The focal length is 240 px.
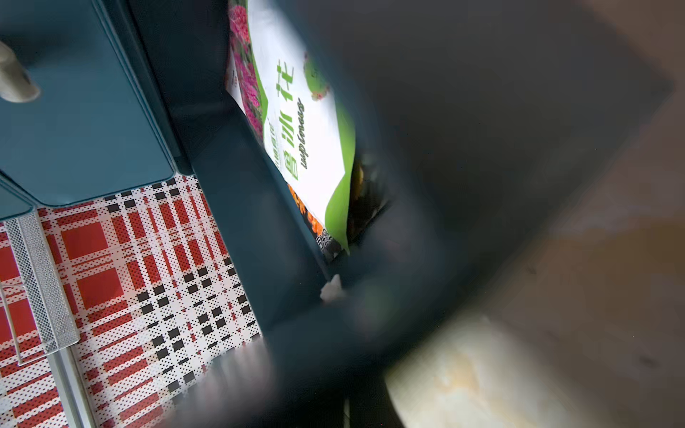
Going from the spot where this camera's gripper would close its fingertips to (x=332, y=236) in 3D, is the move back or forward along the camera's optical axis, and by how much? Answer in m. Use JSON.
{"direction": "forward", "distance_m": 0.046}

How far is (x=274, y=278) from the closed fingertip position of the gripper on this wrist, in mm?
68

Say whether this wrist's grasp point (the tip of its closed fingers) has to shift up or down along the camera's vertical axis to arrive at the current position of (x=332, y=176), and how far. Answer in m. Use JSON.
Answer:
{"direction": "up", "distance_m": 0.067}

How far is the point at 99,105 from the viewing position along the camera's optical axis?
131 mm

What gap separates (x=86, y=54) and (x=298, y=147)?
104mm

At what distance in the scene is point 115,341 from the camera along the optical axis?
561 mm

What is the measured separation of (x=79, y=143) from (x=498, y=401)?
0.241 meters

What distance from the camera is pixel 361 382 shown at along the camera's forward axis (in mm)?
70

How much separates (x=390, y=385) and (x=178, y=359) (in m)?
0.691

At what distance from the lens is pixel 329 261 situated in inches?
5.99

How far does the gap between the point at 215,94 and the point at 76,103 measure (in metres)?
0.084

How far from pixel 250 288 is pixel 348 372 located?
3.49 inches

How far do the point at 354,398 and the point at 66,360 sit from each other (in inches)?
30.72

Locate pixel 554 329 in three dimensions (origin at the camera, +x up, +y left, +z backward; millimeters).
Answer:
(-29, -56, -64)

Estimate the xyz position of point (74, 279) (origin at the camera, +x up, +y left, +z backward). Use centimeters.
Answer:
(-14.7, 62.5, -55.7)

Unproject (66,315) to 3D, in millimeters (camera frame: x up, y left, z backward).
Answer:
(-212, 609, -526)

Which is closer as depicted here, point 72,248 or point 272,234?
point 272,234

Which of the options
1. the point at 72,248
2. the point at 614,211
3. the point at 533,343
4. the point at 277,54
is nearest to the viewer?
the point at 614,211

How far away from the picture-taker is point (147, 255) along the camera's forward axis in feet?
2.053

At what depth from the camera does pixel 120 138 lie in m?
0.149

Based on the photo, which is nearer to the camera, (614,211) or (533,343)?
(614,211)

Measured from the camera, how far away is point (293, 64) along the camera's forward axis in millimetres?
113

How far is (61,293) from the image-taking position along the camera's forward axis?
1.743 feet

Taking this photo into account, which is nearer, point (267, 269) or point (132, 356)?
point (267, 269)

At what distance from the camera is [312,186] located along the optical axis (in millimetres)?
139

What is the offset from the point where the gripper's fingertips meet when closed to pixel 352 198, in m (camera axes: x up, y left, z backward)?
(0.057, -0.004, -0.023)

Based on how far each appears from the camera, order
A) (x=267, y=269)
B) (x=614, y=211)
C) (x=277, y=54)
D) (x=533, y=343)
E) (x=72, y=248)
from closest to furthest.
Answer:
(x=614, y=211) < (x=533, y=343) < (x=277, y=54) < (x=267, y=269) < (x=72, y=248)
